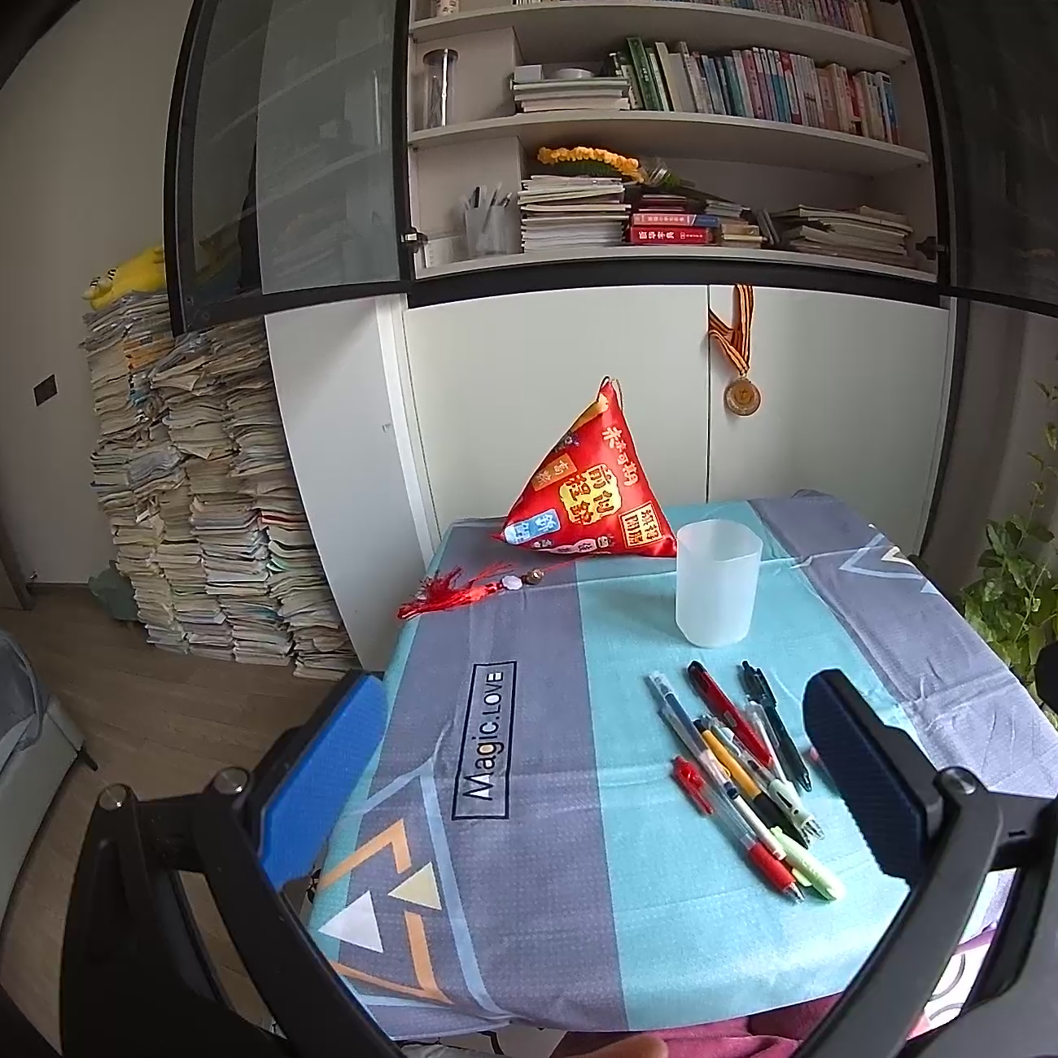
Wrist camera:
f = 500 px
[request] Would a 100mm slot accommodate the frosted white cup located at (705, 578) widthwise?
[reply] yes
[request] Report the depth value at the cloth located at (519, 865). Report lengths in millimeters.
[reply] 258mm
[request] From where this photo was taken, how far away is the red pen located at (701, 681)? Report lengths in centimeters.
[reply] 39.2cm
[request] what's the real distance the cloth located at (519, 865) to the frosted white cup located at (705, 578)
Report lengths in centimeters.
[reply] 26.5cm
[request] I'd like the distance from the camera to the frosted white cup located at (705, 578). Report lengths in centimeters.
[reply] 40.9cm
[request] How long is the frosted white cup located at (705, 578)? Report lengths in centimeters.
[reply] 11.7cm
